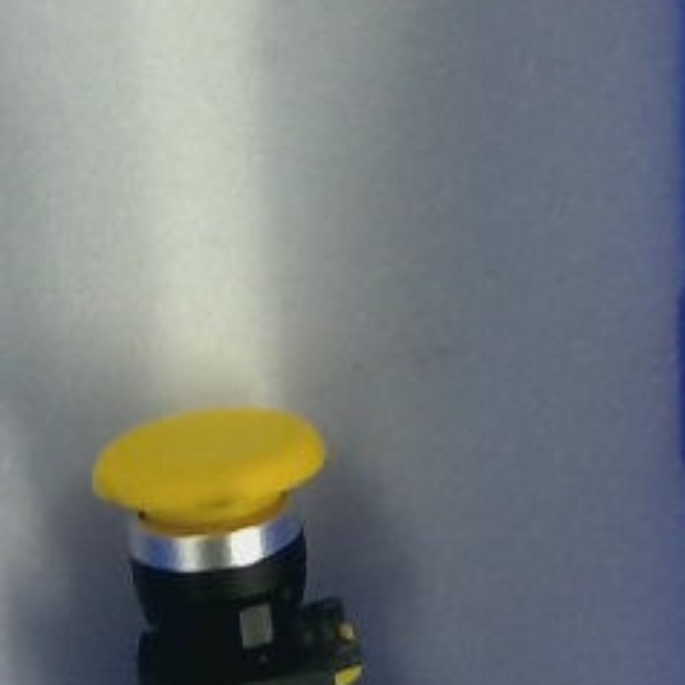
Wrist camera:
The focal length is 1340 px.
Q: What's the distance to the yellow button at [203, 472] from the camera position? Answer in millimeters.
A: I'd say 216 mm.
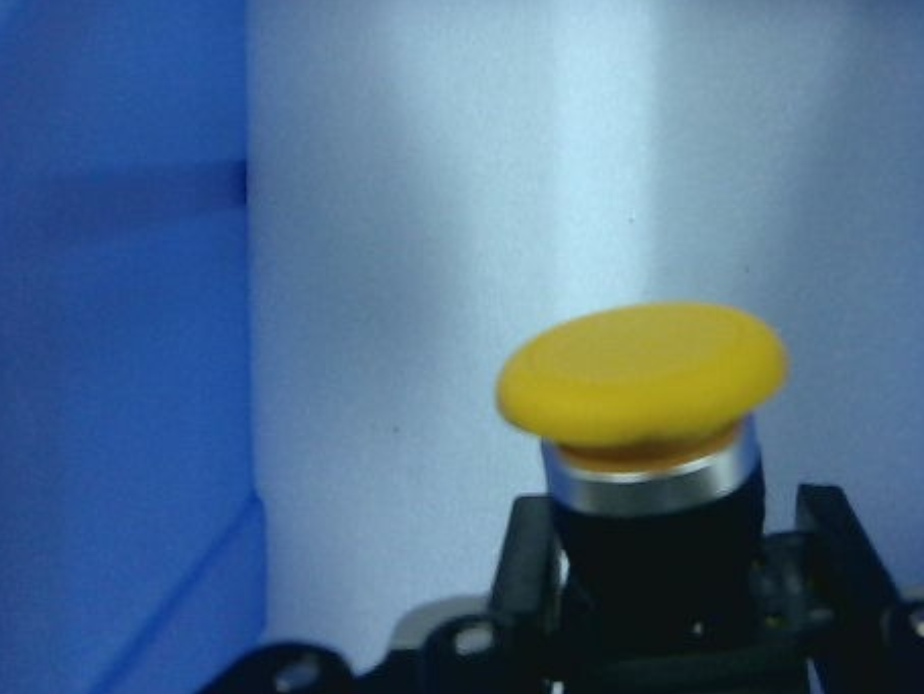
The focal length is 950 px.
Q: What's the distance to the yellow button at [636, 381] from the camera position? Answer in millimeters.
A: I'd say 128 mm.
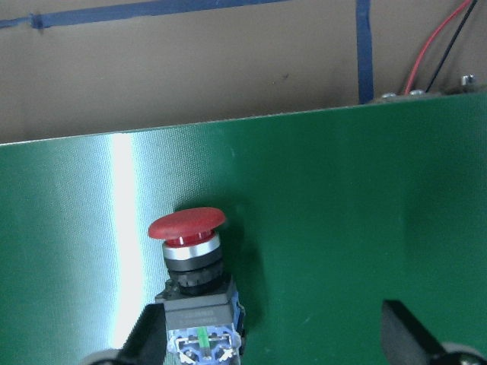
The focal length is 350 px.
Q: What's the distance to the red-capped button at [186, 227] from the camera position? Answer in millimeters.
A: I'd say 173 mm.
